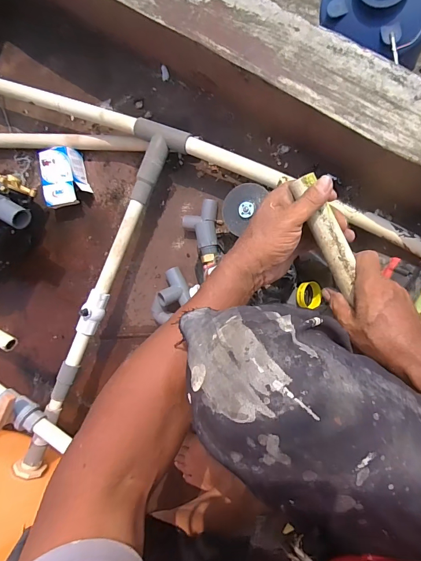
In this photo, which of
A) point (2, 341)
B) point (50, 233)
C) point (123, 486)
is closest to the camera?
point (123, 486)

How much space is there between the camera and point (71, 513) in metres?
0.255

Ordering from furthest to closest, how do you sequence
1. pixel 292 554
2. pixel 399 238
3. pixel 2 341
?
pixel 2 341
pixel 399 238
pixel 292 554

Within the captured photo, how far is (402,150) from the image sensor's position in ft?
1.545

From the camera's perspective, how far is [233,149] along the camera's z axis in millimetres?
727

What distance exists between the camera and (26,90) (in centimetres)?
78.7

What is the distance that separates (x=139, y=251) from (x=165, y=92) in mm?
357

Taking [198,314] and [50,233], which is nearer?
[198,314]

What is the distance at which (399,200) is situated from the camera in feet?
2.031

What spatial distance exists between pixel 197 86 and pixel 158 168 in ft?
0.706

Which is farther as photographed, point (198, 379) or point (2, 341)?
point (2, 341)

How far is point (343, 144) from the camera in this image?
25.14 inches

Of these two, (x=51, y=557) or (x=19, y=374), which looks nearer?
(x=51, y=557)

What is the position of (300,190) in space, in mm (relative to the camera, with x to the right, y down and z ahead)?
(105, -102, 379)

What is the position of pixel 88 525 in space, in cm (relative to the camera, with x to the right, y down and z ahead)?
(-8.4, 17.4, 24.7)

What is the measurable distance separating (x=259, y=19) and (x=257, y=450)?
619mm

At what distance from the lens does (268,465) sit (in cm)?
20.2

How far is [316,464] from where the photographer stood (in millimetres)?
199

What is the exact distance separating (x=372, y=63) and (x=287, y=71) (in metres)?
0.126

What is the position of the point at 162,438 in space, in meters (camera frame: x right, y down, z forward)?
(-0.040, 0.142, 0.306)

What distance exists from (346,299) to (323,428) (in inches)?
8.78

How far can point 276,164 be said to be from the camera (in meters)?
0.704

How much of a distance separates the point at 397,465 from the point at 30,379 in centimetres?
89.1
